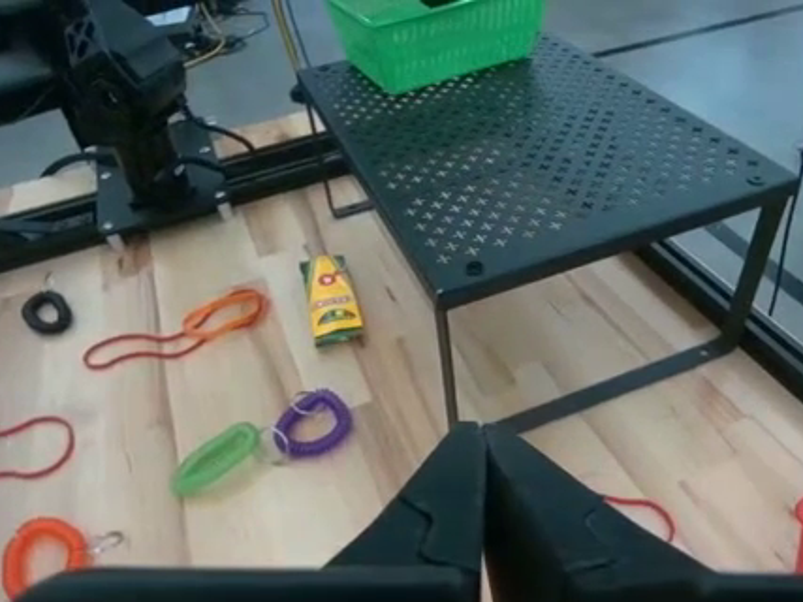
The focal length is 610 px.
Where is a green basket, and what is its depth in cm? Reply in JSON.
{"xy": [418, 44], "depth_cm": 42.7}
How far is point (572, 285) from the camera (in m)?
0.493
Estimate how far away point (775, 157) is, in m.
2.210
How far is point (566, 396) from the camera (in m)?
0.412
